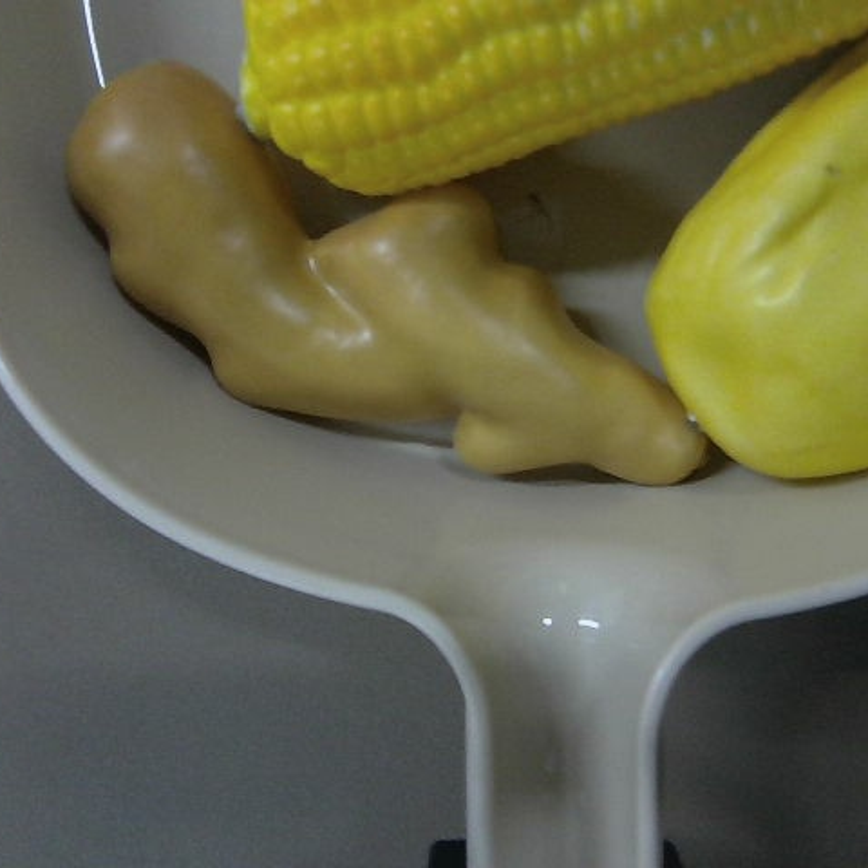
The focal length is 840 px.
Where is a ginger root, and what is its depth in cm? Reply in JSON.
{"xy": [395, 317], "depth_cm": 15.4}
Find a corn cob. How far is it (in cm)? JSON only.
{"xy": [391, 94], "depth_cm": 14.1}
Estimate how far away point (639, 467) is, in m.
0.159
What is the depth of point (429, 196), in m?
0.155
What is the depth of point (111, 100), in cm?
15.5
